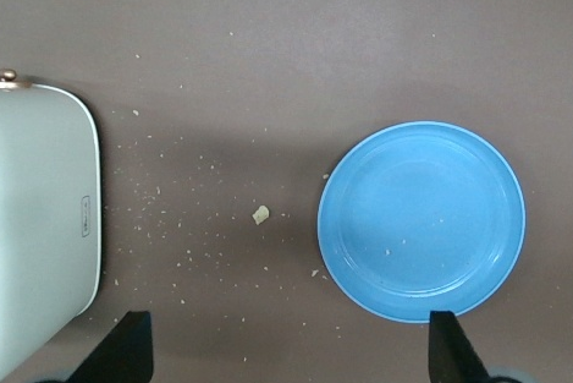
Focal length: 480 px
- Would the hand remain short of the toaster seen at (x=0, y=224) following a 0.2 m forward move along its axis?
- No
